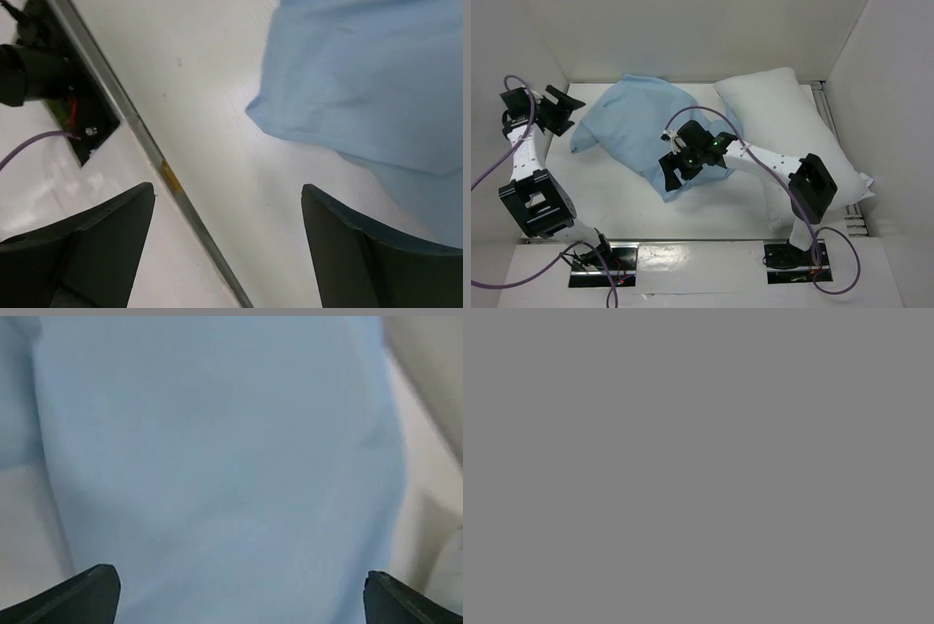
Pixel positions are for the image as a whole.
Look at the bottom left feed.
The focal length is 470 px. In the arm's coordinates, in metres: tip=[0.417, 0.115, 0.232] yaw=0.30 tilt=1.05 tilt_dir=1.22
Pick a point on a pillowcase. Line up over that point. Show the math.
Pillowcase: pixel (223, 510)
Going straight down, the gripper lands at: (12, 524)
Error right in the image ≈ 0.156 m
Error up in the image ≈ 0.002 m
Image right, in the arm's axes = (cos(yaw), sin(yaw)) = (cos(0.30), sin(0.30)) = (0.955, 0.296)
Image up, in the arm's axes = (-sin(yaw), cos(yaw)) = (-0.296, 0.955)
Move = error right · image right + error up · image up = 0.156 · (0.955, 0.296) + 0.002 · (-0.296, 0.955) = (0.148, 0.048) m
New position = tip + move = (0.417, 0.115) + (0.148, 0.048) = (0.565, 0.163) m
Distance to move = √(0.148² + 0.048²) = 0.156 m
Already lined up (within 0.02 m)? 0.156 ≥ 0.02, so no
